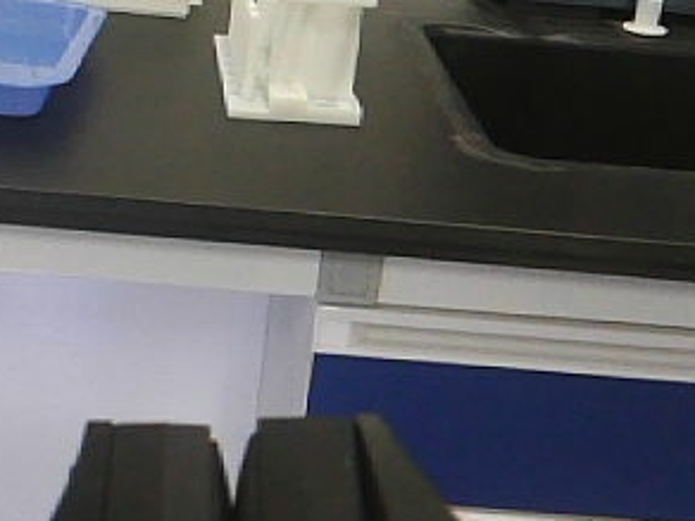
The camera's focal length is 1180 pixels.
Is the spot at pixel (x=160, y=117) more distant from the camera than 330 millimetres?
Answer: Yes.
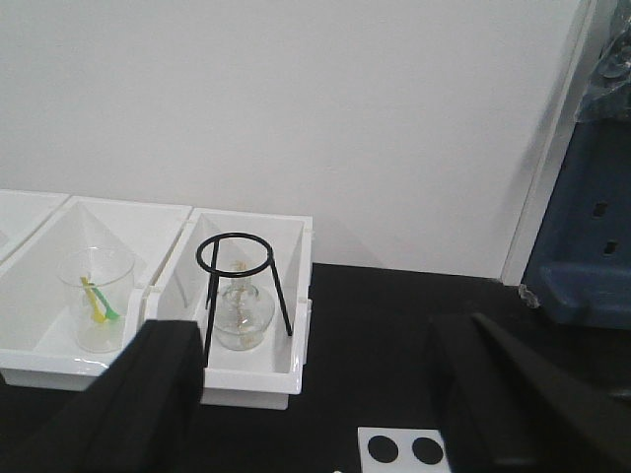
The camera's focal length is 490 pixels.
Is the spot at pixel (x=476, y=388) more distant from the camera than 40 millimetres?
Answer: Yes.
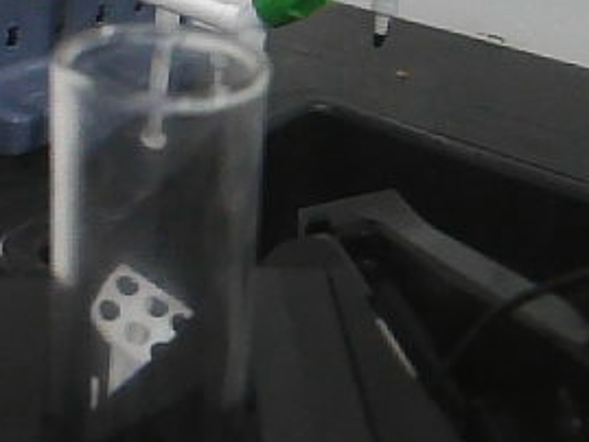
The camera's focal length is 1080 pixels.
Is the spot at pixel (x=121, y=254) more distant from the camera than 200 millimetres?
Answer: No.
